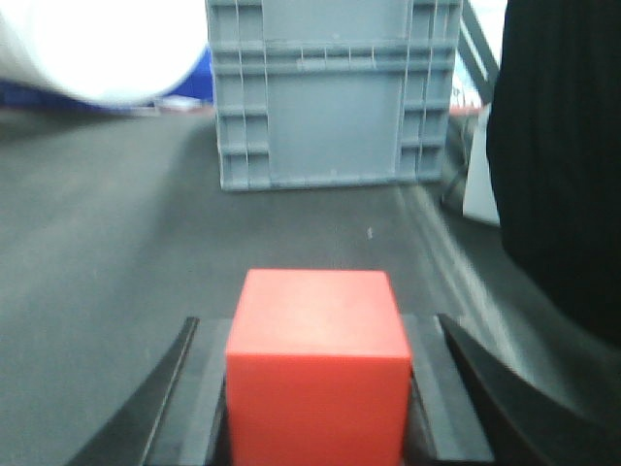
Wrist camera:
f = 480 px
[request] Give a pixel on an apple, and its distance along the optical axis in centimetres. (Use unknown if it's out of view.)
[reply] unknown
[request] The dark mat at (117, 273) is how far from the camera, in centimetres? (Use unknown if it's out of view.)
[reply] Estimated at 59.3 centimeters.
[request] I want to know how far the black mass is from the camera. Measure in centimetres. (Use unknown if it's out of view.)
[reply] Its depth is about 37.5 centimeters.
